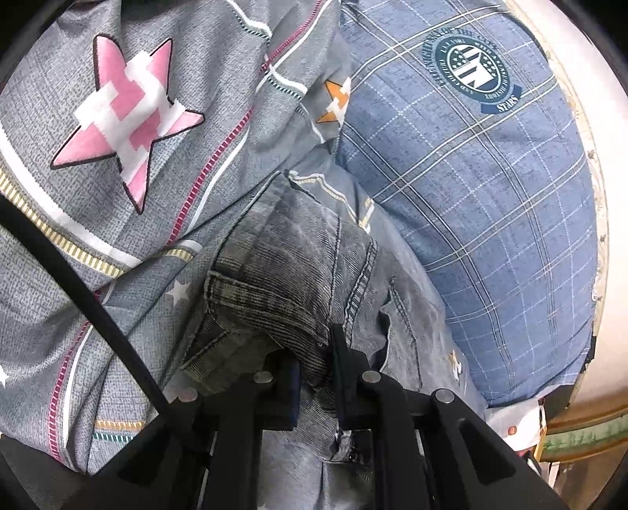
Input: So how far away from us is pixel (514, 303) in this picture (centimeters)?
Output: 36
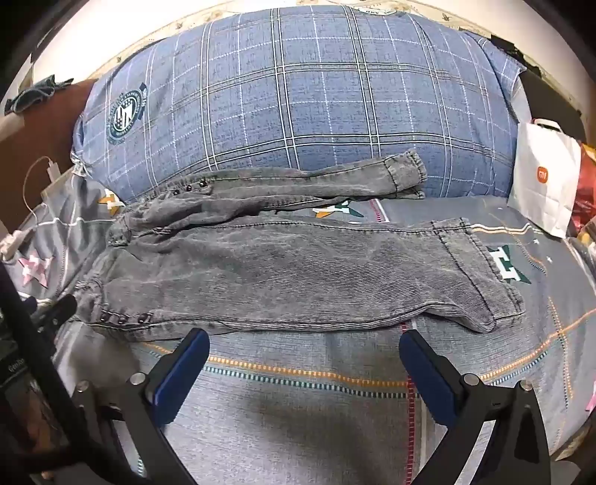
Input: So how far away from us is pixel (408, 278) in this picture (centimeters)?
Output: 22
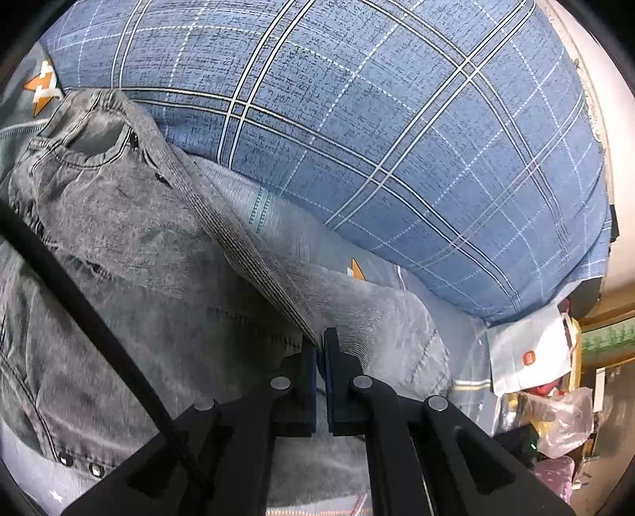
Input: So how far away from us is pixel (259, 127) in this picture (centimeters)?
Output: 19
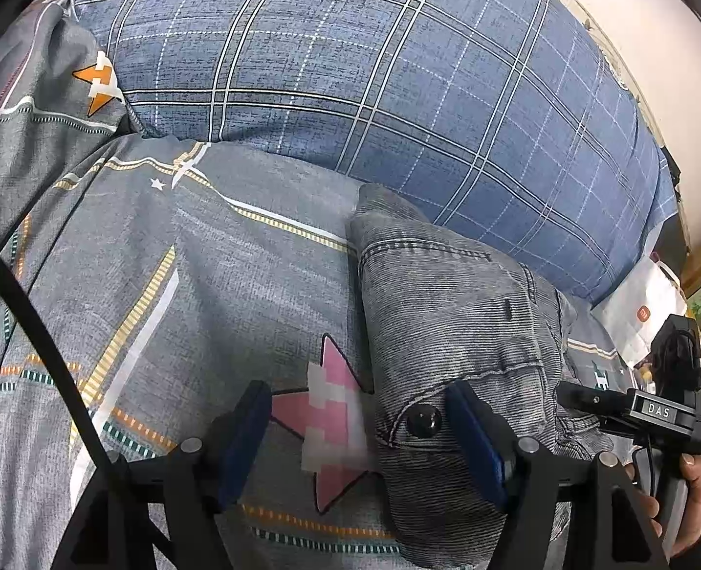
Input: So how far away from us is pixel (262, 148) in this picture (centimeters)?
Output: 30
